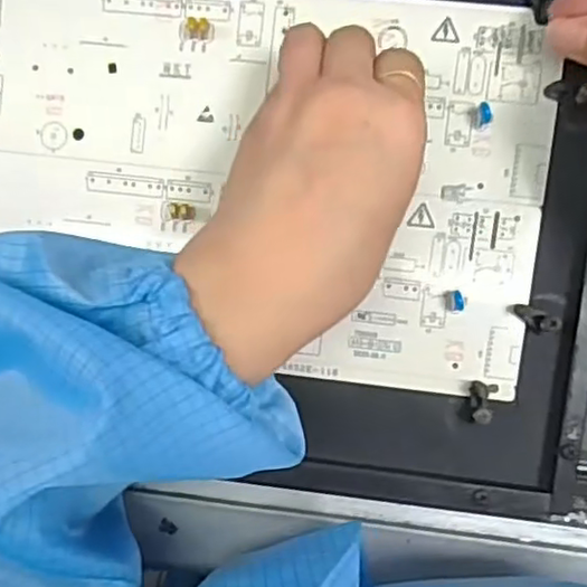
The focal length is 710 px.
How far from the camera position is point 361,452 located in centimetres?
33.8

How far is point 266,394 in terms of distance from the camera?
0.934 feet

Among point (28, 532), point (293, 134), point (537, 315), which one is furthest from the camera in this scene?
point (537, 315)

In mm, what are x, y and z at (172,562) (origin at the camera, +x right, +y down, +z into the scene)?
(-58, 129, 330)

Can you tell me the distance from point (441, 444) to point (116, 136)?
0.688ft

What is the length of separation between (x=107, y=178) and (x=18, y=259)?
91mm

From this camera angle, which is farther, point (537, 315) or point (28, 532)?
point (537, 315)

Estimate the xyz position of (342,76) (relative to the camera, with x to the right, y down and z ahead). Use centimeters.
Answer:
(1.7, -7.7, 26.2)

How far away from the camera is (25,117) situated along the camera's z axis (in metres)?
0.334

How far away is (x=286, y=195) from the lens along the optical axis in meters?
0.252

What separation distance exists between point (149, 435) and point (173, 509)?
13.4 centimetres

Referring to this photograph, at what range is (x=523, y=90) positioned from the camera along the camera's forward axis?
1.086 feet

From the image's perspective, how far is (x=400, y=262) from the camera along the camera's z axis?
336 mm

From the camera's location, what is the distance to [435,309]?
0.335m

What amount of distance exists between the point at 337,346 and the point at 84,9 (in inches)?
7.68

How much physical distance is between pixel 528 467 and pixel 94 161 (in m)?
0.248

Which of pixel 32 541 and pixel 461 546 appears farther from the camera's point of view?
pixel 461 546

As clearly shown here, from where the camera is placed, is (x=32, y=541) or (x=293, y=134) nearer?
(x=32, y=541)

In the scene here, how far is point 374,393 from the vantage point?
339 mm

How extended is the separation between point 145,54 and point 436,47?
132 millimetres

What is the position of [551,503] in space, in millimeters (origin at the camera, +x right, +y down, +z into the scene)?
(116, 95, 325)

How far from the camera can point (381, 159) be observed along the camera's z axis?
253 millimetres

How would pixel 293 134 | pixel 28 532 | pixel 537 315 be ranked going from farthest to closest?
pixel 537 315 > pixel 293 134 > pixel 28 532
